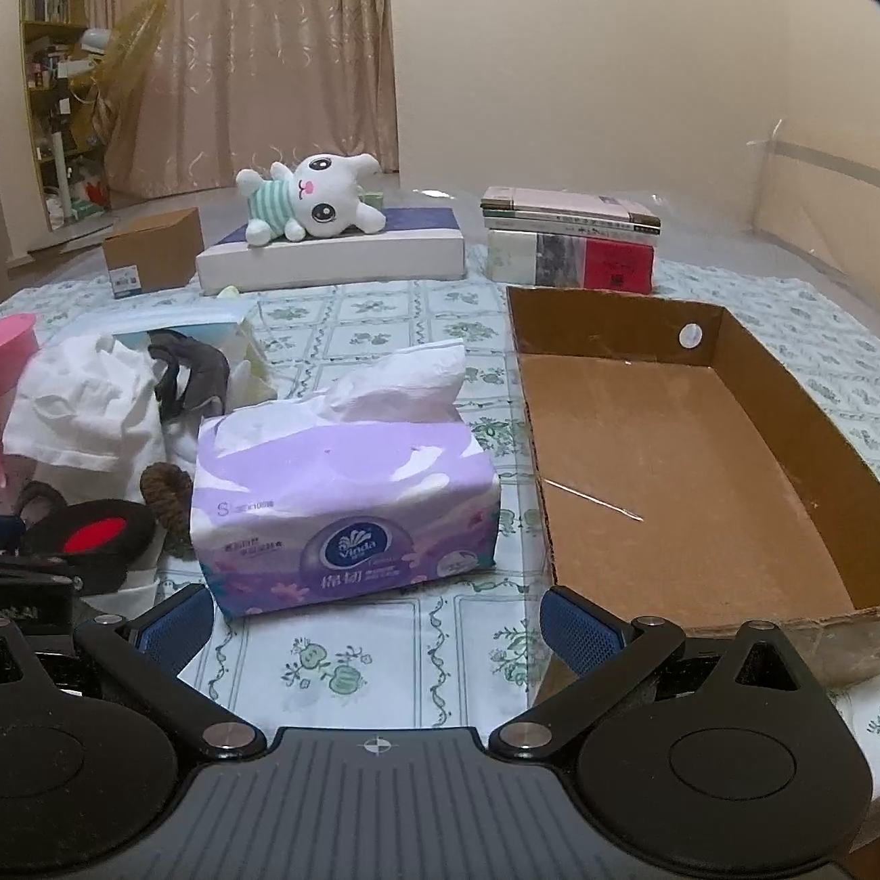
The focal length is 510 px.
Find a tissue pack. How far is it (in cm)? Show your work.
Pixel: (344, 501)
Endpoints: (190, 521), (494, 468)
Size in pixels = √((494 − 190)² + (521 − 468)²) = 309 px
Physical size ≈ 13.1 cm
Depth = focal length × physical size ÷ size in pixels = 510 × 13.1 ÷ 309 = 21.6 cm
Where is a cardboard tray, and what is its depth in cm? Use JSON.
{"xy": [683, 474], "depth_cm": 29.3}
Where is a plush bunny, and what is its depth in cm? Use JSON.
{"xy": [311, 200], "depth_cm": 57.5}
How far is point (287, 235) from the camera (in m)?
0.608
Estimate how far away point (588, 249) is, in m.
0.558
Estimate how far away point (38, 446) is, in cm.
24.4
